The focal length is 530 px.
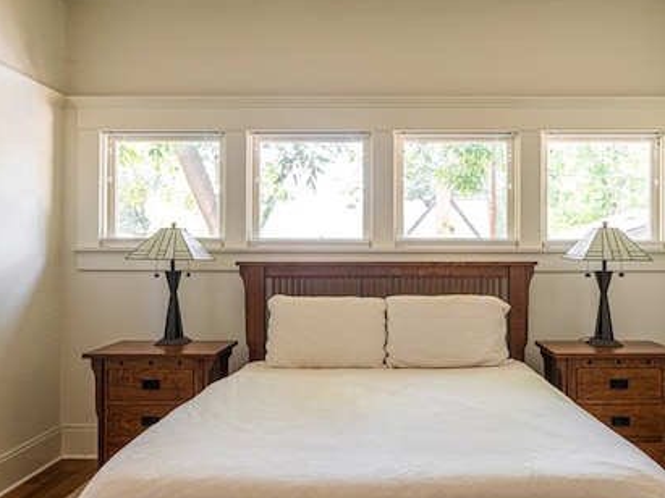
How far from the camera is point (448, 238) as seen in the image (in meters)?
3.37

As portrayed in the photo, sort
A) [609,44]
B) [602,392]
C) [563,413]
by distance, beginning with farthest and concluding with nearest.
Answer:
[609,44], [602,392], [563,413]

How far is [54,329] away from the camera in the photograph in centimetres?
350

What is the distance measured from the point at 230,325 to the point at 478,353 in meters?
1.60

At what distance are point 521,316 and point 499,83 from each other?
149 centimetres

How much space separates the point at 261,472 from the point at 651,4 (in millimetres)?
3595

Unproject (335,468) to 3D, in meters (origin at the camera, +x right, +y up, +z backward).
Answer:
(0.01, -0.62, -1.46)

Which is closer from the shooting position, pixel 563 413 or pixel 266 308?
pixel 563 413

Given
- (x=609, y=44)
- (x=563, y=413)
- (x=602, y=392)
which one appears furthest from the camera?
(x=609, y=44)

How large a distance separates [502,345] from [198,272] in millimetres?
1948

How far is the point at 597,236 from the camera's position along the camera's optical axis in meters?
2.96

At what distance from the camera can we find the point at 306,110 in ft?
11.3

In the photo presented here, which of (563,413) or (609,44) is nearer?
(563,413)

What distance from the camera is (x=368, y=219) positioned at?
3417 millimetres

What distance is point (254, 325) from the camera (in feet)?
10.8

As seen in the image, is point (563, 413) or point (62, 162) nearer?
point (563, 413)

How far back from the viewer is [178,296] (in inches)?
138

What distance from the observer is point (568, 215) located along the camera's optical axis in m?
3.33

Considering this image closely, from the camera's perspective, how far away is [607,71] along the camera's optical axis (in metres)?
3.28

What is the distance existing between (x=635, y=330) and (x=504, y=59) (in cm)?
193

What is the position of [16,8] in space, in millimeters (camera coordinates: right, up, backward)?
(-1770, 1352, -3256)

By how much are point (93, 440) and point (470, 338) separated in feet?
8.19

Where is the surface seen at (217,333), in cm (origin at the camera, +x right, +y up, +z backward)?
(-73, -55, -347)
